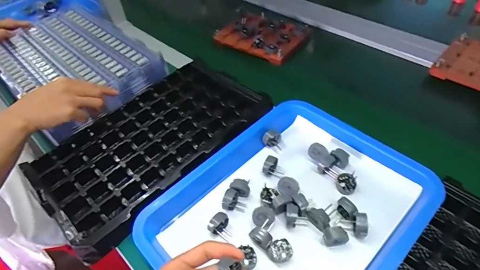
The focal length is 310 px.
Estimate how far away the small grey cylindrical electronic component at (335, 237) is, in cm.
38.3
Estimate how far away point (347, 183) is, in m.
0.418
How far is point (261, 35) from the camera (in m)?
0.719
